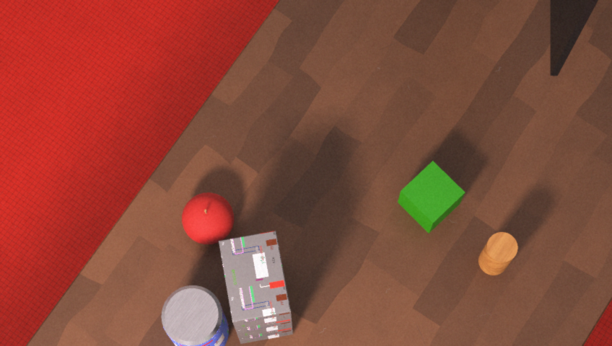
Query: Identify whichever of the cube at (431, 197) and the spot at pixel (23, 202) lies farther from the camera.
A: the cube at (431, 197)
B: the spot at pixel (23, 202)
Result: B
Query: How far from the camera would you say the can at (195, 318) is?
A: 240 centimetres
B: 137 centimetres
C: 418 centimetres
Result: B
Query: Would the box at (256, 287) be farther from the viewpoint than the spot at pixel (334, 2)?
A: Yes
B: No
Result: B
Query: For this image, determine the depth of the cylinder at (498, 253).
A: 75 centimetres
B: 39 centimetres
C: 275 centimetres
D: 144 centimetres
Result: D
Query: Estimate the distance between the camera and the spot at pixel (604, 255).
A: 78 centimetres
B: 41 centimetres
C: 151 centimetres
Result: C
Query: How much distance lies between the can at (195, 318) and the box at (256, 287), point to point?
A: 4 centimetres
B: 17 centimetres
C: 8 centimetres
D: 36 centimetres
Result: C
